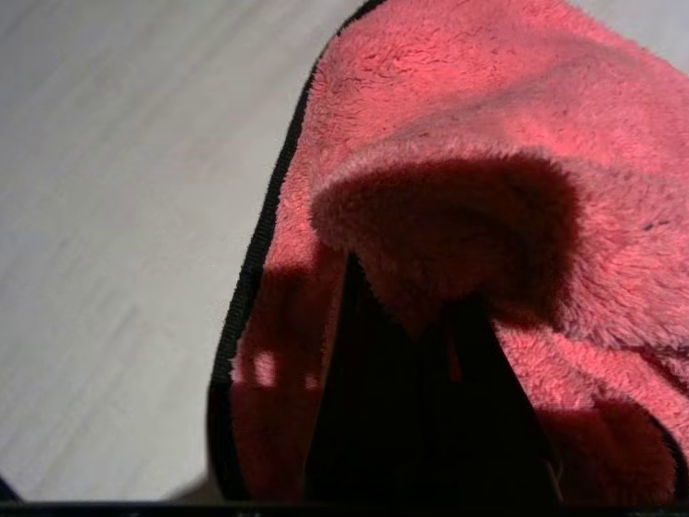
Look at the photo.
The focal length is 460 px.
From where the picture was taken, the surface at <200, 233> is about 15.7 centimeters away.
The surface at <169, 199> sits 15.9 centimeters from the camera.
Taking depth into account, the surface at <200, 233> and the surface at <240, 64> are 6.2 centimeters apart.
